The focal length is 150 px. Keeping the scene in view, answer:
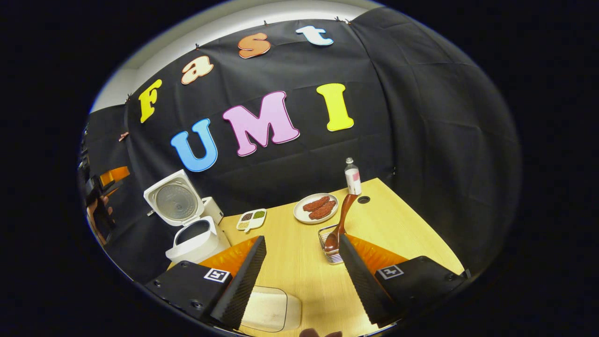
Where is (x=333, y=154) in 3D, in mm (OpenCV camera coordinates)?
(178, -109, 795)

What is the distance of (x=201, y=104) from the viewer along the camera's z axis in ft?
2.018

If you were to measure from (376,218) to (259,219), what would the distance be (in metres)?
0.515

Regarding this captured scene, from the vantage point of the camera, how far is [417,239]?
0.290 metres

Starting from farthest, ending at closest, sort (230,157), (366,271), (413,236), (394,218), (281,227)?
(230,157), (281,227), (394,218), (413,236), (366,271)

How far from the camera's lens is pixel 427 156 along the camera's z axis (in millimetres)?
594

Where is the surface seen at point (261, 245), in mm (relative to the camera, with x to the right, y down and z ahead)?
(-37, 79, 124)

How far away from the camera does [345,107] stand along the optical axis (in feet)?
2.318

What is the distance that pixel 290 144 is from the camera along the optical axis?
2.485ft

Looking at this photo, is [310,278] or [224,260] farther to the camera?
[310,278]

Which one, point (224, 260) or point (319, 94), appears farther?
point (319, 94)

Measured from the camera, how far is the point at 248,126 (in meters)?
0.701

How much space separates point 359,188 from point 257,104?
0.671 meters

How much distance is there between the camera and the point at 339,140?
30.32 inches

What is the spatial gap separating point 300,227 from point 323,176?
37.7 cm

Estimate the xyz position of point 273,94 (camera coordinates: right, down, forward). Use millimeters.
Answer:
(-139, -448, 653)

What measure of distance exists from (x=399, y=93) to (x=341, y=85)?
0.346 metres

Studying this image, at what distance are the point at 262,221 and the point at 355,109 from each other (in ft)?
2.658

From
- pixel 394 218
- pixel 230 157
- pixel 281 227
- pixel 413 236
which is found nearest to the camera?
pixel 413 236

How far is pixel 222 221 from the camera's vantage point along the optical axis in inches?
29.33

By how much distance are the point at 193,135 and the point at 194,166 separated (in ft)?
0.691

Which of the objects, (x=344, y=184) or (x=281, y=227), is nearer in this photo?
(x=281, y=227)

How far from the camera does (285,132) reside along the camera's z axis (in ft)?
2.404
